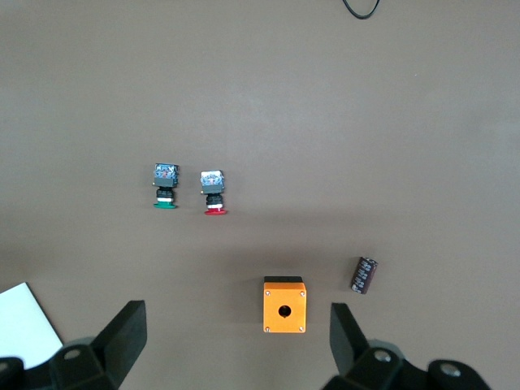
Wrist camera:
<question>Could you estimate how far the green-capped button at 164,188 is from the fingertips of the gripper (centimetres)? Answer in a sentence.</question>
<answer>The straight-line distance between the gripper tips and the green-capped button at 164,188 is 42.8cm.</answer>
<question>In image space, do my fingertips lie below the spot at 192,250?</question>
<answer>Yes.</answer>
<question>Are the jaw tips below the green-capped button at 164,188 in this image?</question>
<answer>Yes.</answer>
